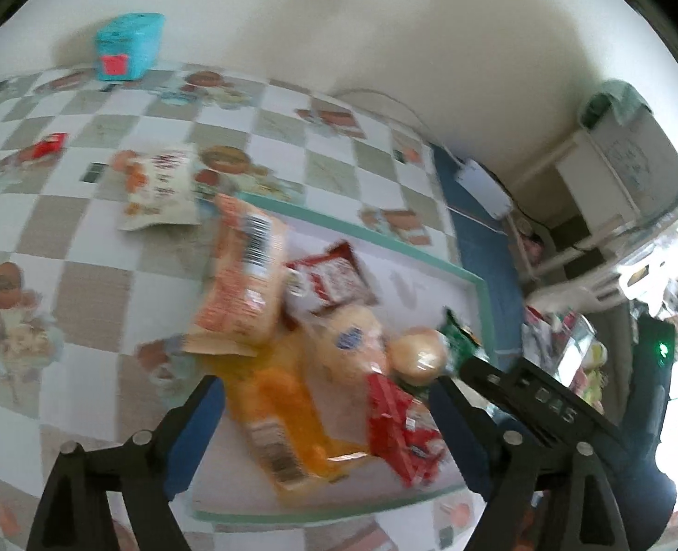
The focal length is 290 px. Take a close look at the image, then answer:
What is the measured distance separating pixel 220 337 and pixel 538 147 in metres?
0.693

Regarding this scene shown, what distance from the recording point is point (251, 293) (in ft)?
0.513

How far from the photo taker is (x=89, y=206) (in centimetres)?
16.9

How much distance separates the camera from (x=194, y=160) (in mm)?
237

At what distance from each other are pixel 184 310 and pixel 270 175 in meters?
0.161

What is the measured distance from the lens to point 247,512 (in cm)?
13.9

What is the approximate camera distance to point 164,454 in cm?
5.4

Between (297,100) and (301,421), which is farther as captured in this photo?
(297,100)

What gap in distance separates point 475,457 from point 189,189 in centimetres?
24.9

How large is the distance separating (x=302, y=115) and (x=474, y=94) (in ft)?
1.018

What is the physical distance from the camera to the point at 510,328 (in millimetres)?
377

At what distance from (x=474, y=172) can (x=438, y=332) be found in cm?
38.1

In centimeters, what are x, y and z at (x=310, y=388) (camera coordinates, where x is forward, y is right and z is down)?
(16.0, -1.7, 6.6)

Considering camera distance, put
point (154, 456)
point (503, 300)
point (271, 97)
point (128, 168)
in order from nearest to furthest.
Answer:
point (154, 456)
point (128, 168)
point (271, 97)
point (503, 300)

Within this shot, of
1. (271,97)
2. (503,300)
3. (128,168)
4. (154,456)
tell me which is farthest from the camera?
(503,300)

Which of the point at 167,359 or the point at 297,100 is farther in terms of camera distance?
the point at 297,100

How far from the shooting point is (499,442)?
0.204 feet

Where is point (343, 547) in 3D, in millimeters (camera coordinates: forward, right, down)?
(150, 7, 215)

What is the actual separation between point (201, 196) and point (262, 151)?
93mm

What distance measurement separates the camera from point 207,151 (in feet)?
0.815

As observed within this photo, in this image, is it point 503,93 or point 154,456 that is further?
point 503,93

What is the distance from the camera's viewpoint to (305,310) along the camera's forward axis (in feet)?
0.648

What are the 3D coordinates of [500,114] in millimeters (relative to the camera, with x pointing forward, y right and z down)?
(422, 310, -316)
